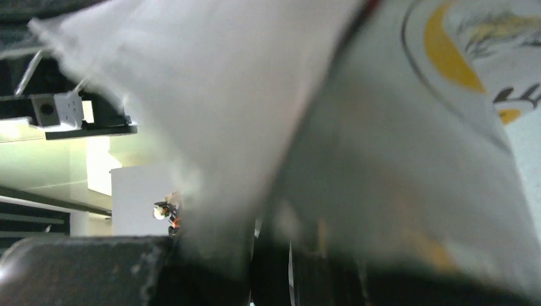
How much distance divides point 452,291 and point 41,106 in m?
0.192

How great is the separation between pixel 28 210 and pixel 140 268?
3.151 m

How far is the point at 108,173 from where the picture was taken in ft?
6.981

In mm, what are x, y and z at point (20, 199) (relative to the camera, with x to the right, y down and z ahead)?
(-2112, 389, 2270)

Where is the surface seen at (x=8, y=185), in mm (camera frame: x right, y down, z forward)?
(-1975, 238, 2032)

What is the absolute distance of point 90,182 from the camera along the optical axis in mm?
2217

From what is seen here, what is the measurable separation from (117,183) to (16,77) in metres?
2.261

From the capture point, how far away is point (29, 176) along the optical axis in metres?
1.972

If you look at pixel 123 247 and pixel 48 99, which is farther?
pixel 48 99

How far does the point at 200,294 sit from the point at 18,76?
0.150 metres

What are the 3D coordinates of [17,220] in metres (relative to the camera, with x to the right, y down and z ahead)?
(-2.128, 0.558, 2.265)

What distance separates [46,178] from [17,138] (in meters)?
0.539

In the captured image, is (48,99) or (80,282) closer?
(80,282)

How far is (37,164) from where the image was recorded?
185.9 centimetres

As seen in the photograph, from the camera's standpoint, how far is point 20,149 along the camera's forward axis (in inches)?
66.51

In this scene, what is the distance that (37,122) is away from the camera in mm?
152

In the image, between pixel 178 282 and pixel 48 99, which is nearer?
pixel 178 282

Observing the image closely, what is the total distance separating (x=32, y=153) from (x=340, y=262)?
2.312 metres

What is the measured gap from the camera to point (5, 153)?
1.702m

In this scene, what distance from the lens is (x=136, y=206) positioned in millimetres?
2029

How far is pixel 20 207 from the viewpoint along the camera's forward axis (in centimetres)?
228.0

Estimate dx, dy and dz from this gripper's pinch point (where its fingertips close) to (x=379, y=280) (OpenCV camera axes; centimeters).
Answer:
(1.3, -0.3, -11.8)

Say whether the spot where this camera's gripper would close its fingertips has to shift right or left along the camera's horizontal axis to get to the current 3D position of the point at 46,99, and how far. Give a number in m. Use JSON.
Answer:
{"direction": "left", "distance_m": 0.123}

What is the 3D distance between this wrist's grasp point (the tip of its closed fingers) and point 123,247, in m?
0.117
